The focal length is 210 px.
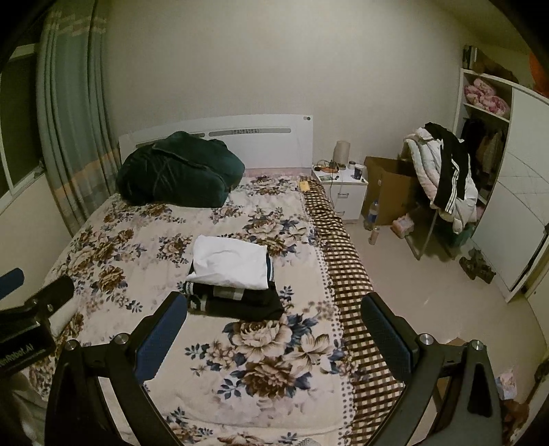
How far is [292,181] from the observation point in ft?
4.541

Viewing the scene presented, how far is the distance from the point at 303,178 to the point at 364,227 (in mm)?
752

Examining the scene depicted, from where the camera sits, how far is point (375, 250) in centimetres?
153.9

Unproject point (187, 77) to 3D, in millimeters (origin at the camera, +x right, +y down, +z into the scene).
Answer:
(-620, -1102, 1093)

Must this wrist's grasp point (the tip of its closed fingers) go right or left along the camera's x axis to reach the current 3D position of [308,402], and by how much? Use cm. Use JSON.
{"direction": "right", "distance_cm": 8.6}

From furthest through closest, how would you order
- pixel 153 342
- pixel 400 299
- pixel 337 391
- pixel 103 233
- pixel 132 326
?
pixel 400 299 > pixel 103 233 > pixel 132 326 > pixel 337 391 > pixel 153 342

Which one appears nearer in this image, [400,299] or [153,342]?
[153,342]

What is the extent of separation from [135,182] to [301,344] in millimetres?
1195

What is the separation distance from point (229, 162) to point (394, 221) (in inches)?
57.56

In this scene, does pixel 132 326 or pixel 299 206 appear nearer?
pixel 132 326

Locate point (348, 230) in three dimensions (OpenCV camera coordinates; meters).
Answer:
(0.625, -0.017, 1.722)

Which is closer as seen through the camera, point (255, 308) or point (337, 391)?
point (337, 391)

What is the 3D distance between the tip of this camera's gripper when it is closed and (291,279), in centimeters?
63.3

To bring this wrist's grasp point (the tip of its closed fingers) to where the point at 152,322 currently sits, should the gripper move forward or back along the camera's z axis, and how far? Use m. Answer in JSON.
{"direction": "back", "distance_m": 0.044}

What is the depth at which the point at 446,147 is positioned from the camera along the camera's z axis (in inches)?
41.67

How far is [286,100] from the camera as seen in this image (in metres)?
1.321

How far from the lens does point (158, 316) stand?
8.9 centimetres

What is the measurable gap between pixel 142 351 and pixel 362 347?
62.5cm

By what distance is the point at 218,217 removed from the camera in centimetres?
105.3

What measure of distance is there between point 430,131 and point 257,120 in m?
1.334

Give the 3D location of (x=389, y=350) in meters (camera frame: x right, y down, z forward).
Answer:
(0.059, 0.061, 0.084)

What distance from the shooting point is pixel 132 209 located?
3.523 ft

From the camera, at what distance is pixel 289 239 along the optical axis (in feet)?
3.027

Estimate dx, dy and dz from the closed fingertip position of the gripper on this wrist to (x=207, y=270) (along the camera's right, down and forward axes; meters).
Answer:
(-0.199, 0.073, 0.460)

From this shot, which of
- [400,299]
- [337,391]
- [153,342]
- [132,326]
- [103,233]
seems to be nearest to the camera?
[153,342]

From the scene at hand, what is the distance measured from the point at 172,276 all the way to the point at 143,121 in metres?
1.284

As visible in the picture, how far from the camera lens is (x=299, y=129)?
1.451 metres
